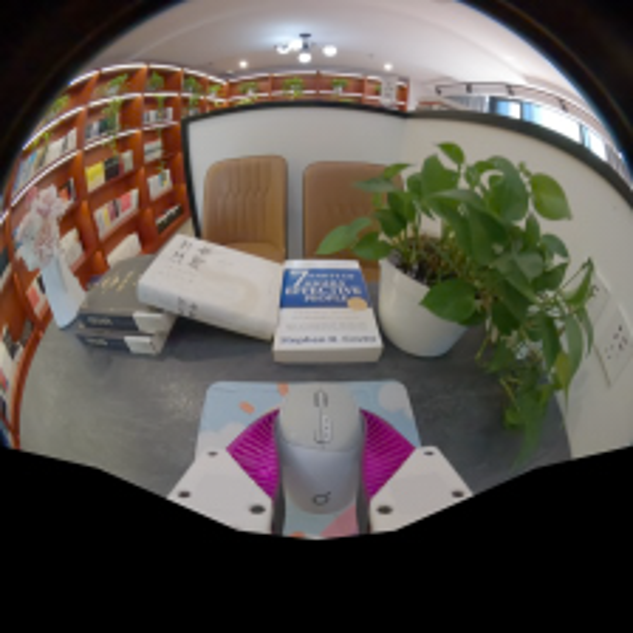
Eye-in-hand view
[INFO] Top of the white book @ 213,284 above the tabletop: 0.106 metres
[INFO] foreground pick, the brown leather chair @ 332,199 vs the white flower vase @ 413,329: the white flower vase
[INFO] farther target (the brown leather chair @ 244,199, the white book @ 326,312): the brown leather chair
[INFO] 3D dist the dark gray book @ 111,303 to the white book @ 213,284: 0.200 metres
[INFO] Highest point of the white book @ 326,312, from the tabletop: 0.031 metres
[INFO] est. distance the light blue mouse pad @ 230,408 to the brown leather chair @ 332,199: 0.767 metres
